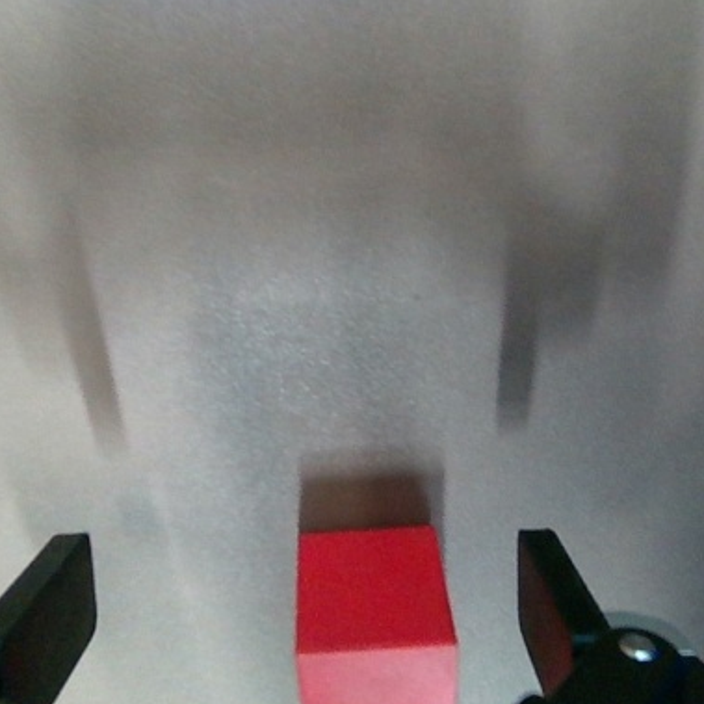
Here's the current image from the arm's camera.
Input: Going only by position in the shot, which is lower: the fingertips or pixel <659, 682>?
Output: pixel <659, 682>
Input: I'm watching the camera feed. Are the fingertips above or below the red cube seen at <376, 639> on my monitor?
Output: above
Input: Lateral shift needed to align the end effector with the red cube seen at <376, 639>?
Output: right: 1.5 centimetres
